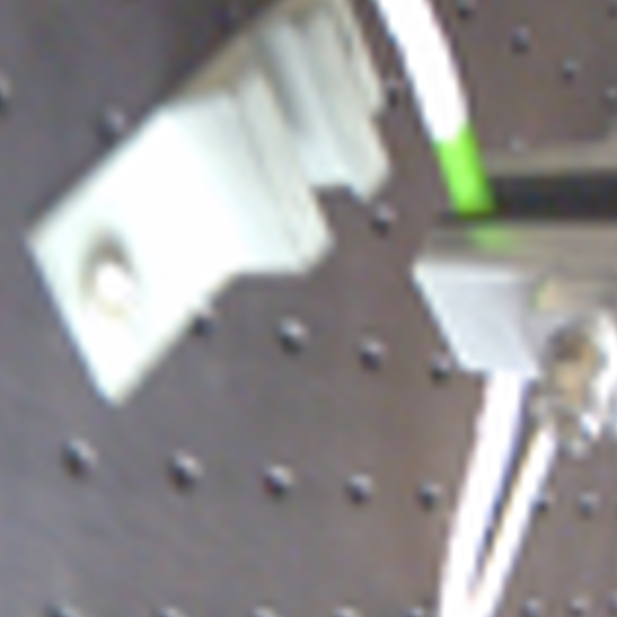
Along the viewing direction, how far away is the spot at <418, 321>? 23.3 centimeters
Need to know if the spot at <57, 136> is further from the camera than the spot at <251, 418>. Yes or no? no
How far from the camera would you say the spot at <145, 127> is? 18.2 centimeters
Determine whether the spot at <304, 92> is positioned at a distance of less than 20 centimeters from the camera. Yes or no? yes
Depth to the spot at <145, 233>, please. 18.1 centimeters
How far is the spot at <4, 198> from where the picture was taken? 16.6 centimeters
